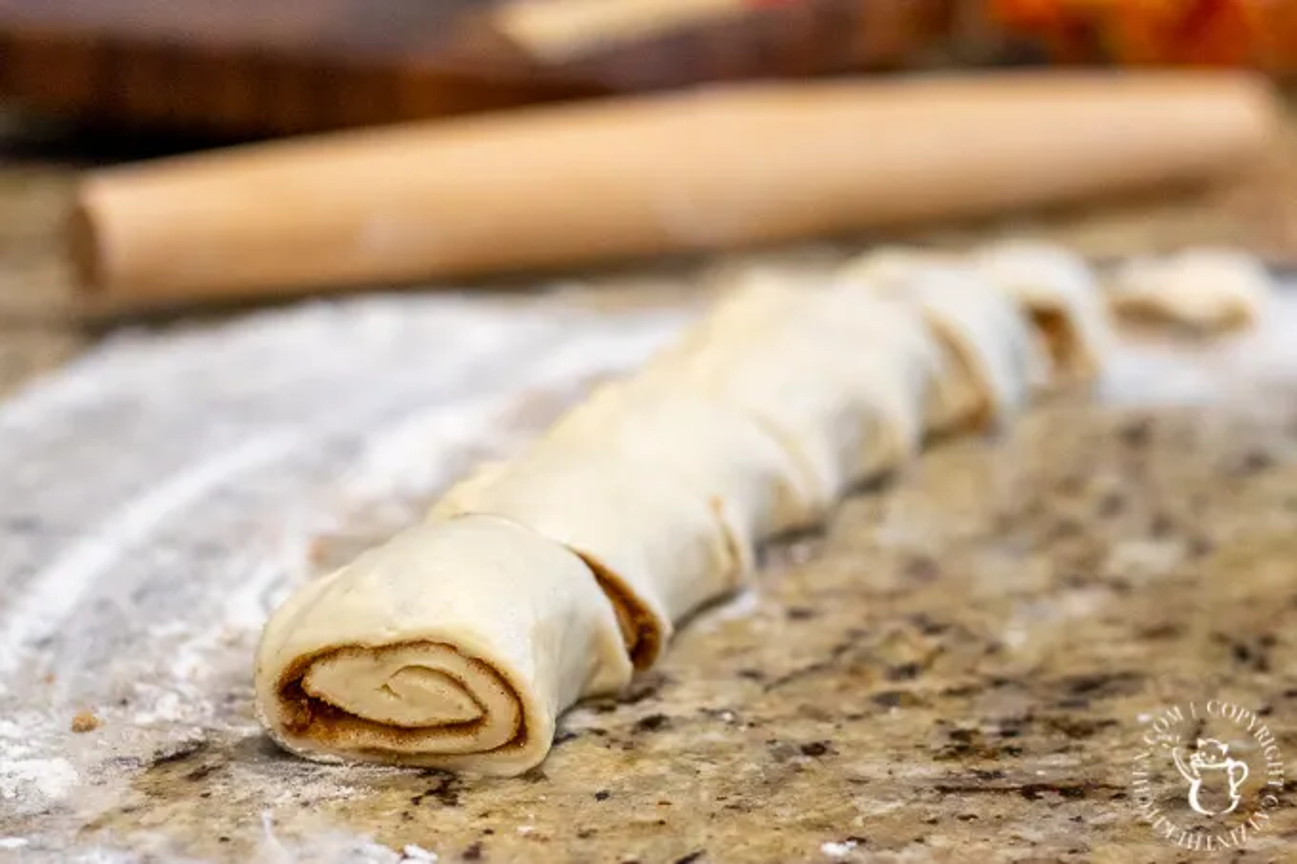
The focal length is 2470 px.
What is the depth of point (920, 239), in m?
0.957
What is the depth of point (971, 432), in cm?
74.4
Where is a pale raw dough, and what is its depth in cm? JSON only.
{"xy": [439, 651], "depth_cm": 53.2}
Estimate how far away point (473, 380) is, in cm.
79.0
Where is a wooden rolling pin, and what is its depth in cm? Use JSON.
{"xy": [645, 178], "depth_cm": 88.3}
